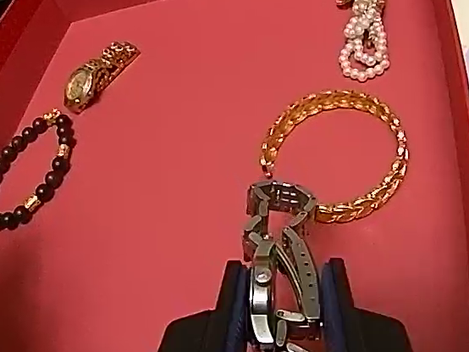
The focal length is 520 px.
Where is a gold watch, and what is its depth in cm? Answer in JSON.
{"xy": [93, 76], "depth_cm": 26.3}
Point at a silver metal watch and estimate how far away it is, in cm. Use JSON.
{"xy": [284, 259], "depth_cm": 13.0}
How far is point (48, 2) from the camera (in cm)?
30.8
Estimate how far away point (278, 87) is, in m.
0.234
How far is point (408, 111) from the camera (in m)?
0.204
